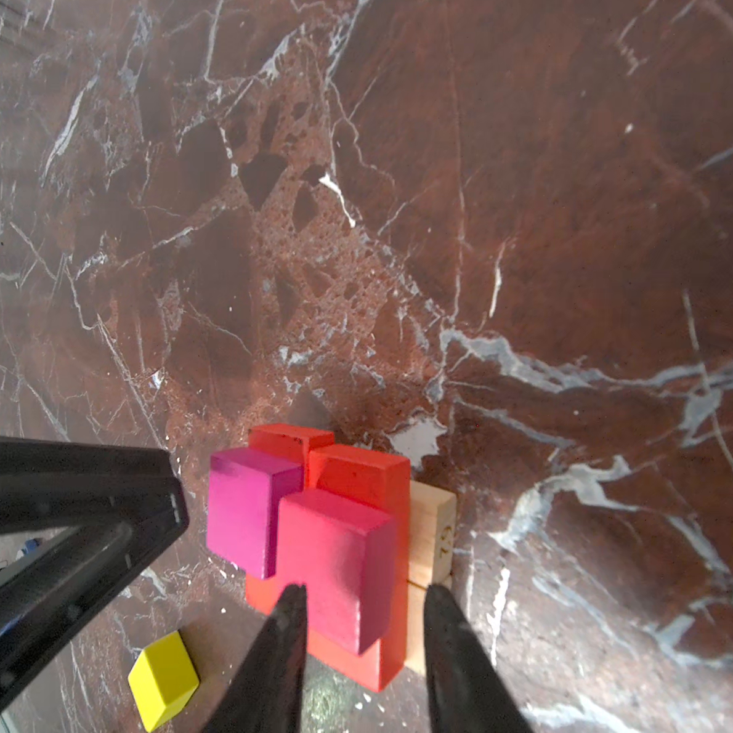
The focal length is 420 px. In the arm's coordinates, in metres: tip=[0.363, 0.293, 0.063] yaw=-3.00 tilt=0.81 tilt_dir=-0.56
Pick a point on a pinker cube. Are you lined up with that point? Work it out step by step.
Pinker cube: at (333, 555)
Going straight down, the gripper lands at: (385, 584)
Offset right in the picture ≈ -0.011 m
Offset up in the picture ≈ 0.006 m
Picture right, in the arm's axes = (cos(yaw), sin(yaw)) = (cos(-3.00), sin(-3.00)) = (-0.990, -0.141)
Picture up, in the arm's axes = (-sin(yaw), cos(yaw)) = (0.141, -0.990)
Move = offset right × picture right + offset up × picture up = -0.011 × (-0.990, -0.141) + 0.006 × (0.141, -0.990) = (0.012, -0.004) m
Target = tip + move = (0.363, 0.293) + (0.012, -0.004) = (0.375, 0.289) m
Distance to move = √(0.012² + (-0.004)²) = 0.013 m
Lined up (within 0.02 m)? 0.013 < 0.02, so yes
